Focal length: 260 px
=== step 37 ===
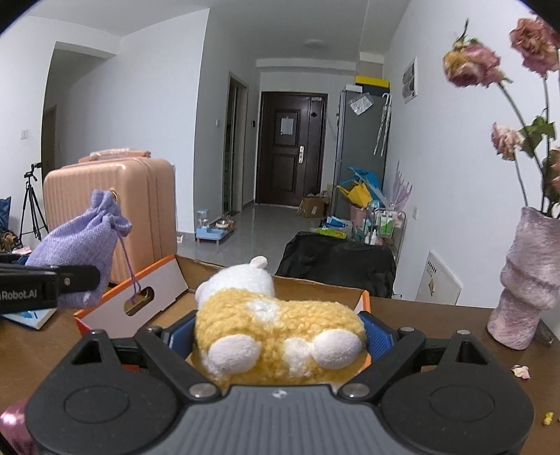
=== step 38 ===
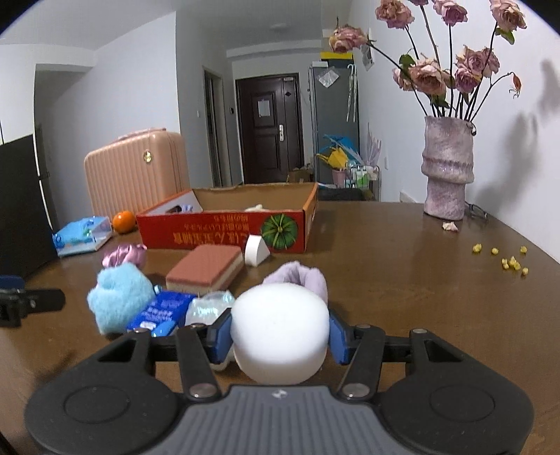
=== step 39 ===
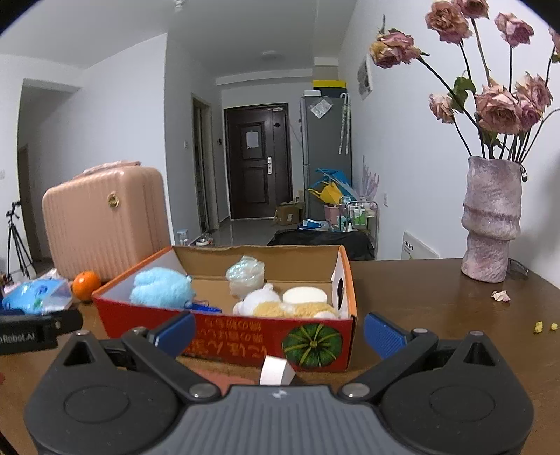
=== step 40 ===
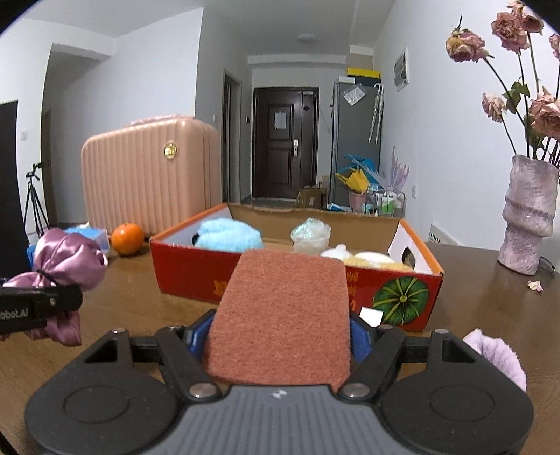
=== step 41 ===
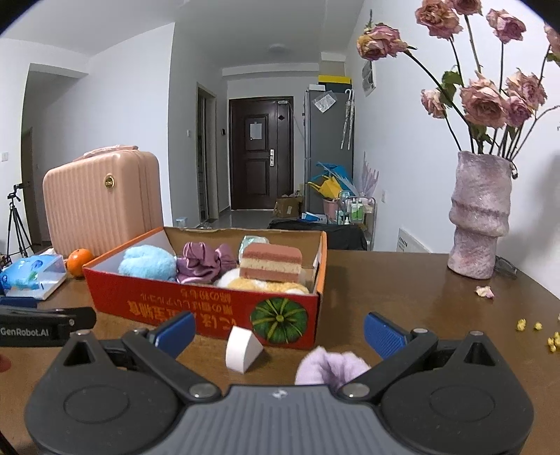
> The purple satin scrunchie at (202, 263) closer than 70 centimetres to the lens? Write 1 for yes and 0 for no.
1
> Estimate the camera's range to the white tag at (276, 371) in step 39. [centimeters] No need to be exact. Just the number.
22
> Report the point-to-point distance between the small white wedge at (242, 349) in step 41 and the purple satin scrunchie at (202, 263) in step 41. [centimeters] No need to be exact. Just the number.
15
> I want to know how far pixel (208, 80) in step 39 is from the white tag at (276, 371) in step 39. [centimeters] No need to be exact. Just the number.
446
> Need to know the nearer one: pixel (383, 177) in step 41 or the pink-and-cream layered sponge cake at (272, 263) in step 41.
pink-and-cream layered sponge cake at (272, 263) in step 41
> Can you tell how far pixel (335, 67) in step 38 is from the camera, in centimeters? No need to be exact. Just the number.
243
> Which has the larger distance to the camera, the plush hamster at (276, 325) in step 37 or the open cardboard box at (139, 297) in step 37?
open cardboard box
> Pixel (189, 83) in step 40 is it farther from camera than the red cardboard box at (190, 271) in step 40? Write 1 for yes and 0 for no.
1
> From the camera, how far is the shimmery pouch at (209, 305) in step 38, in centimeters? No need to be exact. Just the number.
21
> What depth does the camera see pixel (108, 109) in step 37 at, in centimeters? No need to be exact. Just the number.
236
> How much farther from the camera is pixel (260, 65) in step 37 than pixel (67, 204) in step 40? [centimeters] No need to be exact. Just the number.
66
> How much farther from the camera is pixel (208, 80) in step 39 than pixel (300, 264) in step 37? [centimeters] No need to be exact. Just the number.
226
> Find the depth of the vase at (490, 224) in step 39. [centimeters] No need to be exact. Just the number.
36
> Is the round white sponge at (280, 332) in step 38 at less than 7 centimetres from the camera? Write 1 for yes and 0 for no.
0
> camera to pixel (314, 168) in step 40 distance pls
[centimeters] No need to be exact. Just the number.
450
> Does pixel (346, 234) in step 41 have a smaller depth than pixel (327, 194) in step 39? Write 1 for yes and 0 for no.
1
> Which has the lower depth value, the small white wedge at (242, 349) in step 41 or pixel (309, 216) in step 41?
small white wedge at (242, 349) in step 41
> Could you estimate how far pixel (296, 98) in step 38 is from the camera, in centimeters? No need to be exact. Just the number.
413
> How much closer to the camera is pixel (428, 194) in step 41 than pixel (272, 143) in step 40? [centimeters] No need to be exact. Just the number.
340
